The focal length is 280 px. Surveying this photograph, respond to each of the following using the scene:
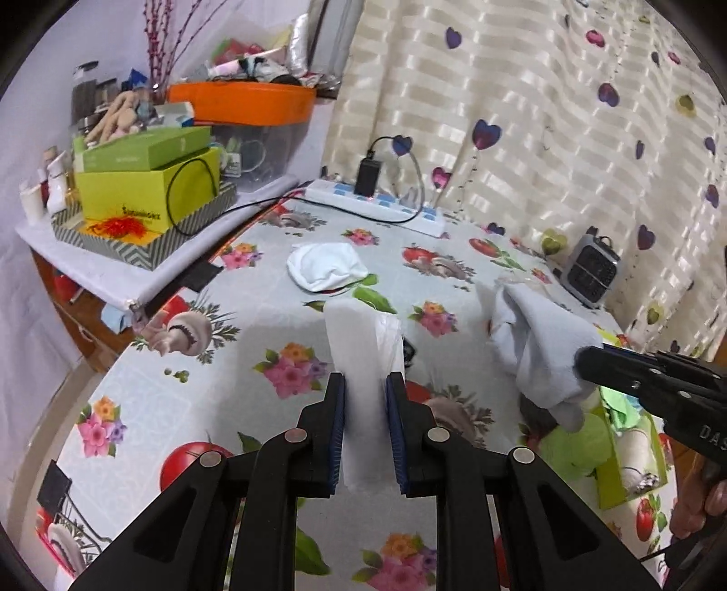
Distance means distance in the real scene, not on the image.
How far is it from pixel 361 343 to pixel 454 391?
148 millimetres

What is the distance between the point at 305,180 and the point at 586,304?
69.6 cm

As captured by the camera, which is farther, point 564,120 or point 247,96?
point 564,120

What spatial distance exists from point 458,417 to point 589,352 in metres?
0.135

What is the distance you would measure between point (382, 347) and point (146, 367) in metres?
0.202

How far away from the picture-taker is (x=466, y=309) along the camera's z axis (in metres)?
0.336

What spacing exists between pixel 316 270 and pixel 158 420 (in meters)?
0.195

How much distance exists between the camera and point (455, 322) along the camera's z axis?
12.31 inches

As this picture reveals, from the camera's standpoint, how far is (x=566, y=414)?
0.396 ft

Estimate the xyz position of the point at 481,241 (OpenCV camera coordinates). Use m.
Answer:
(0.245, -0.138, 0.527)

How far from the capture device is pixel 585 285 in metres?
0.444

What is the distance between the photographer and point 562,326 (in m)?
0.125

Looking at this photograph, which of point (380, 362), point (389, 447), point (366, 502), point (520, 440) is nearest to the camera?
point (389, 447)

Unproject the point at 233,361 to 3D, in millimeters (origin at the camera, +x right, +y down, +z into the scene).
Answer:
(-108, 44, 214)

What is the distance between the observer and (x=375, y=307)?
30.1 cm

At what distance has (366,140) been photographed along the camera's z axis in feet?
1.697

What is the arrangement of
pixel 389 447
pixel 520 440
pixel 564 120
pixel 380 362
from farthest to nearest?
pixel 564 120, pixel 520 440, pixel 380 362, pixel 389 447

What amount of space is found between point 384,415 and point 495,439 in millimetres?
159

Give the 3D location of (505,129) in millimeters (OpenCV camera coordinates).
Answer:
(275, -346, 406)

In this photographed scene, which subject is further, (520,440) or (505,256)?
(505,256)

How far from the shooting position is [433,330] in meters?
0.294

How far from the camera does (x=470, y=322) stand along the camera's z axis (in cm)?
31.8

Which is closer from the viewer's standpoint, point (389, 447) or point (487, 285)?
point (389, 447)
